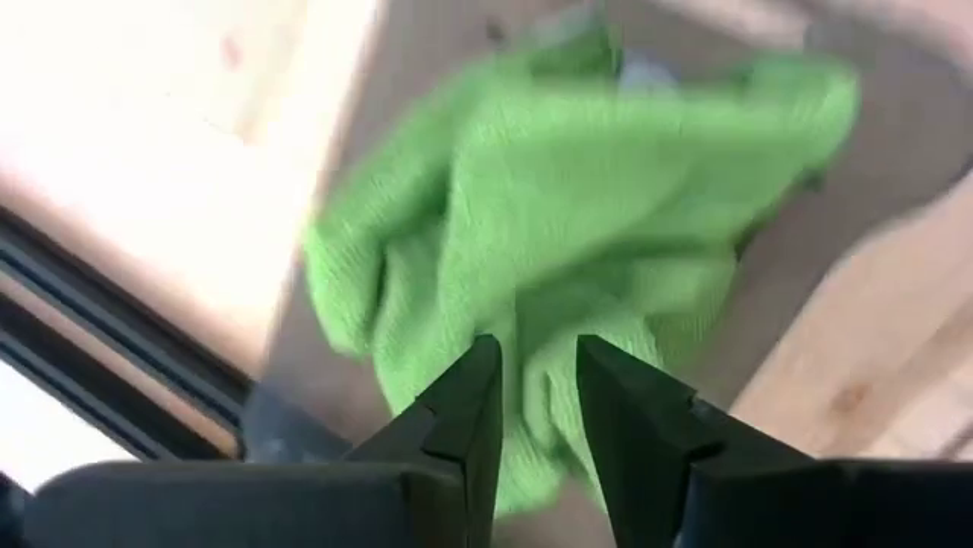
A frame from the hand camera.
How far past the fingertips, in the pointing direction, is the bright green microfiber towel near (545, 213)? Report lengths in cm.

2.6 cm

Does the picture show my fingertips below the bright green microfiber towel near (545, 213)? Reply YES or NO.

YES

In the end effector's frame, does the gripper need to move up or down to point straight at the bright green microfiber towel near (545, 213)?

up

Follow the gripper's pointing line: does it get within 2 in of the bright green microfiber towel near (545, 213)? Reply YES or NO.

YES

